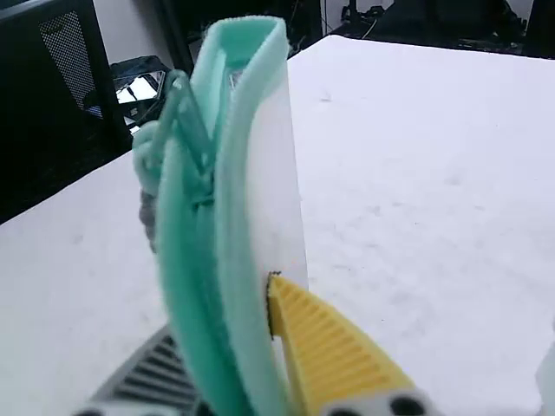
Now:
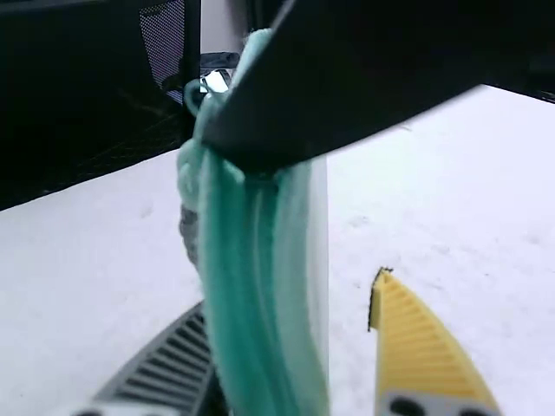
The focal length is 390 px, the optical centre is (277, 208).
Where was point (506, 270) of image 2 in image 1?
[433, 215]
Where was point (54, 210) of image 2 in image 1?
out of view
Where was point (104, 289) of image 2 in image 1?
[47, 323]
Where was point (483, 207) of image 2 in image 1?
[406, 159]
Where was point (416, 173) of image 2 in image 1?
[341, 140]
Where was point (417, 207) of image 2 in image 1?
[346, 172]
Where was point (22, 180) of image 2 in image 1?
out of view
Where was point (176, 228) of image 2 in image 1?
[112, 244]
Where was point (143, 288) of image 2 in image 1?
[88, 313]
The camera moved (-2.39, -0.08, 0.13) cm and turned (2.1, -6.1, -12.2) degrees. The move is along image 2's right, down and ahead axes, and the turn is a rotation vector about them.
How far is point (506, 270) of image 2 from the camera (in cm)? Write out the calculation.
In image 1: (433, 215)
Lens distortion: small
With the camera's turn undone = (433, 215) rotated by (-2.1, 6.1, 12.2) degrees = (477, 269)
Disparity in x = 477 - 506 = -29 px
Pixels from centre = 477 - 277 = 200 px
Depth = (focal length * move right - pixels from centre * move ahead) / disparity = (390 * (-2.39) - 200 * 0.13) / (-29) = (-932.1 - 26) / (-29) = -958.1 / (-29) = 33.0 cm
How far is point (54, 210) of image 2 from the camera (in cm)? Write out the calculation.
In image 1: out of view, so can't triangulate
Depth by eye ~ 46.2 cm
